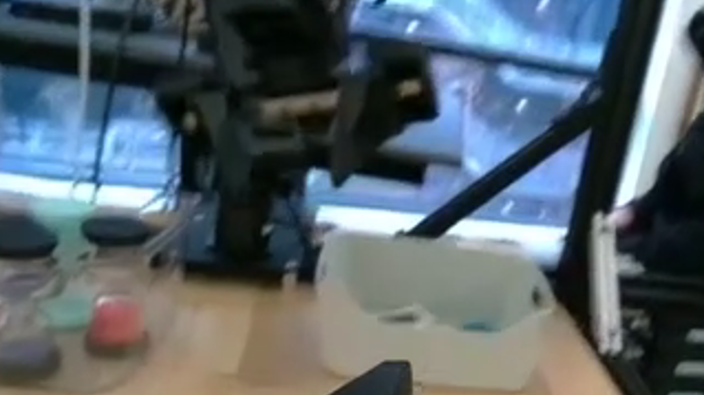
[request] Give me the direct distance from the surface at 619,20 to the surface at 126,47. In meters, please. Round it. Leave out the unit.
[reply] 0.74
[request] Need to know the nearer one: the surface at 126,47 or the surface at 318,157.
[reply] surface at 318,157
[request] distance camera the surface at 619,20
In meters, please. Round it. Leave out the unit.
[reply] 0.70
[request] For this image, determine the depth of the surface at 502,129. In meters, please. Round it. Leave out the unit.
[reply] 3.62
